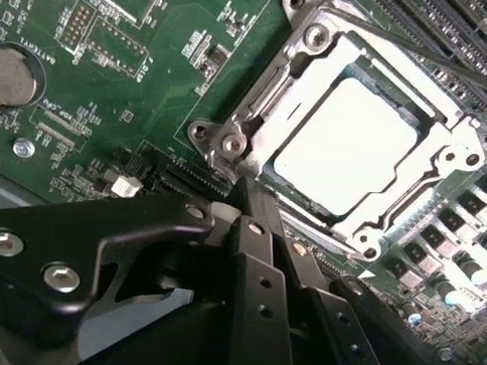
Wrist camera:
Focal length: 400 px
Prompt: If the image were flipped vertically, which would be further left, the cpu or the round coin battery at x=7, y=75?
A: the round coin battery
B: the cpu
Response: A

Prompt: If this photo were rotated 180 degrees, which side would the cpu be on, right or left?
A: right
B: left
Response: B

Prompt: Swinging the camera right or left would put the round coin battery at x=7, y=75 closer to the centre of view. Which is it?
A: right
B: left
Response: B

